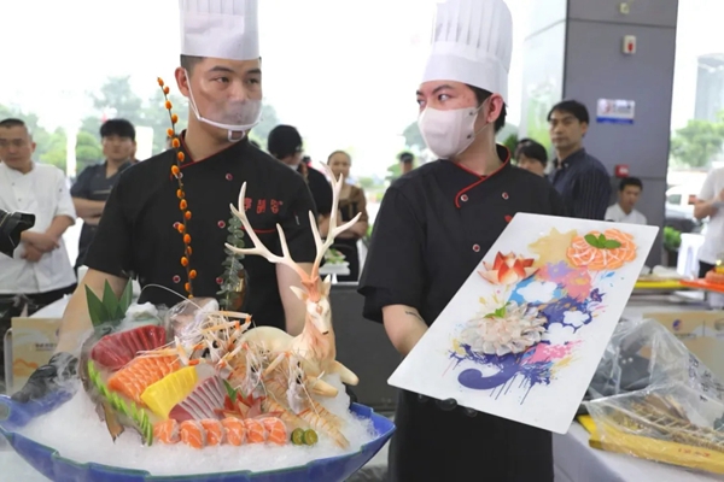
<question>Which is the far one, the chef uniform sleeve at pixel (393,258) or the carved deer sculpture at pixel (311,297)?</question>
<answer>The chef uniform sleeve</answer>
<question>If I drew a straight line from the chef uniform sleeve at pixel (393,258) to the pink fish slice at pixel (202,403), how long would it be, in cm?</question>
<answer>75.3 centimetres</answer>
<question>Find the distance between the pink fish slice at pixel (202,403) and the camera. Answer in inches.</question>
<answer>68.3 inches</answer>
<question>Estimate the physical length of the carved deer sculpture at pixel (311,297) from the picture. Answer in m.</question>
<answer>0.411 metres</answer>
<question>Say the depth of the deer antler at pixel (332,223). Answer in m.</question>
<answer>1.889 metres</answer>
